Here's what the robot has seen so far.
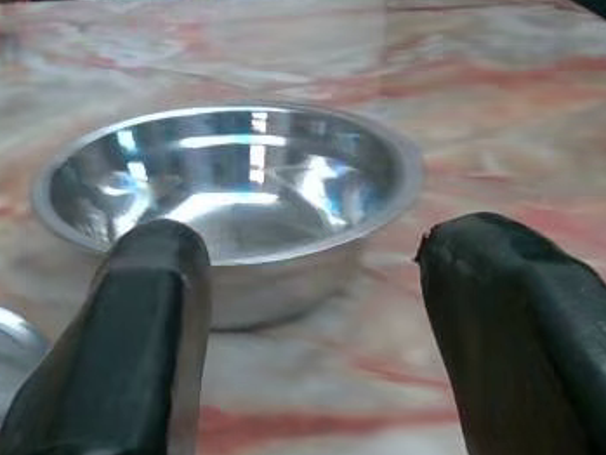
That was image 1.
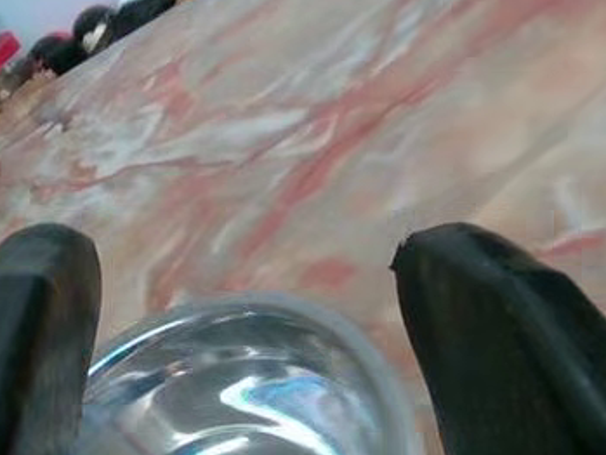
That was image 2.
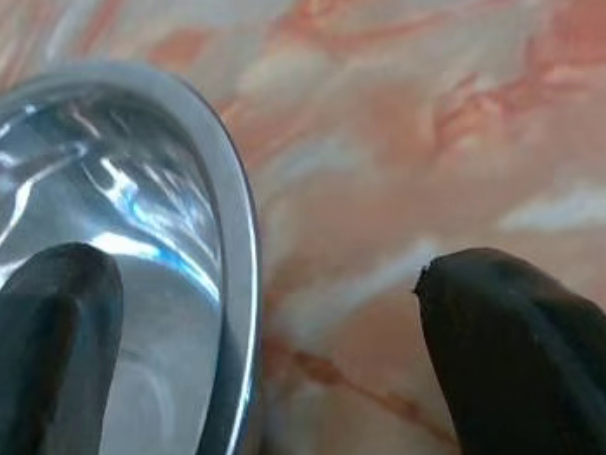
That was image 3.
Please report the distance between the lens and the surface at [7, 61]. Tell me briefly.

It's about 28.1 centimetres away.

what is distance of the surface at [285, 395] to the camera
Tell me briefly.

About 12.9 centimetres from the camera.

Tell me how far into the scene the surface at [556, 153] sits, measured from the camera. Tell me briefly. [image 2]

Its depth is about 25.6 centimetres.

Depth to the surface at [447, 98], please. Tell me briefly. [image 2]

The surface at [447, 98] sits about 32.1 centimetres away.

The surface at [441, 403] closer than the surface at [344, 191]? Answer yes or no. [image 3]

Yes.

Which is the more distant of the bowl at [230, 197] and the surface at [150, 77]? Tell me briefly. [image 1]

The surface at [150, 77], by depth.

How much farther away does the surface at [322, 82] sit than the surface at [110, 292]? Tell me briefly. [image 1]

Just about 45.6 centimetres.

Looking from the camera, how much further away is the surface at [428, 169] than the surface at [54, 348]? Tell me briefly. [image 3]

Around 7.7 centimetres deeper.

